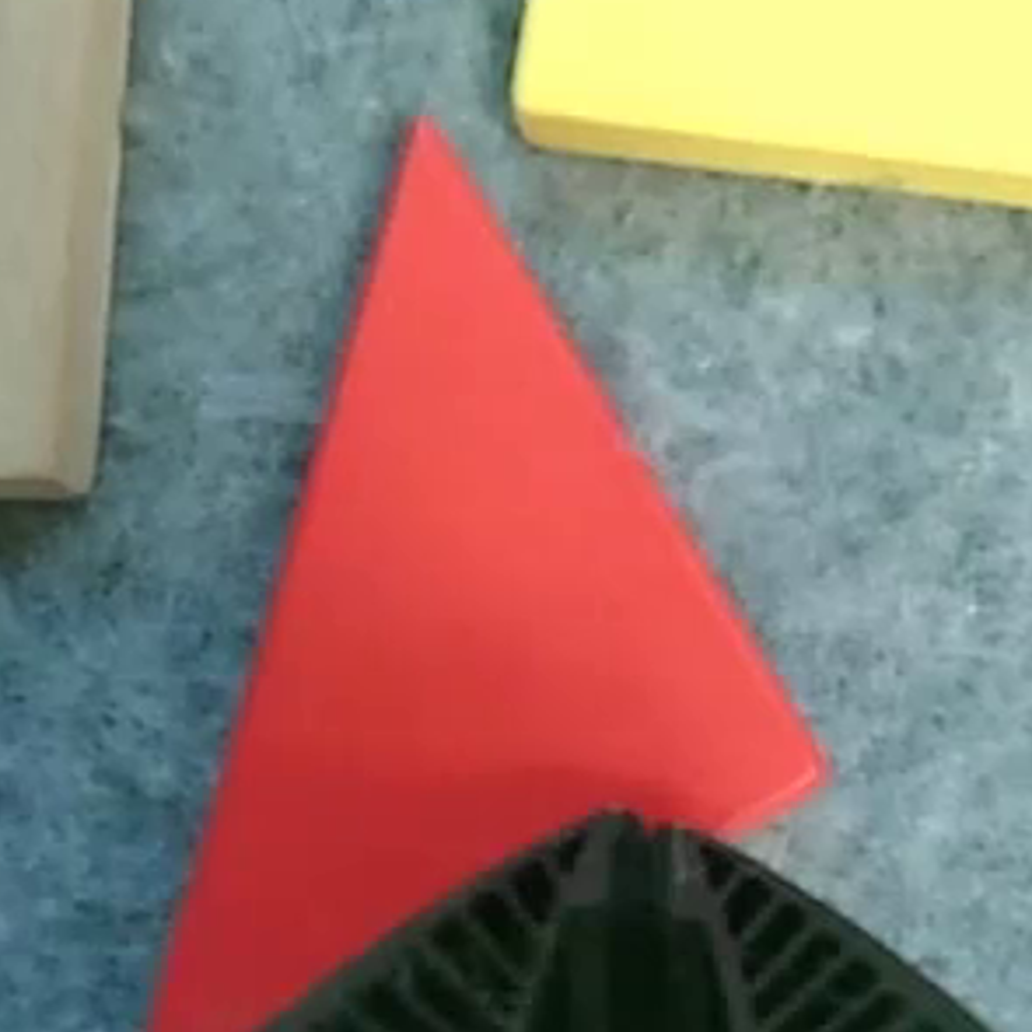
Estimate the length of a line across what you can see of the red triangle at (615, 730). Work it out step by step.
Real size ≈ 4.8 cm
Opposite edges: (267, 627), (813, 789)
Size in pixels = √((813 − 267)² + (789 − 627)²) = 570 px
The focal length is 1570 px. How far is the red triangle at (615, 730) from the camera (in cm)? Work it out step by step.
Distance = focal length × real size / size in pixels = 1570 × 4.8 / 570 = 13.2 cm
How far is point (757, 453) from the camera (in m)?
0.14
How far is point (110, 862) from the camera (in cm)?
13.6
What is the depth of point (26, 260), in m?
0.14
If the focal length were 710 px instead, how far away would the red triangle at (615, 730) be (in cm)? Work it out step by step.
Distance = focal length × real size / size in pixels = 710 × 4.8 / 570 = 6.0 cm
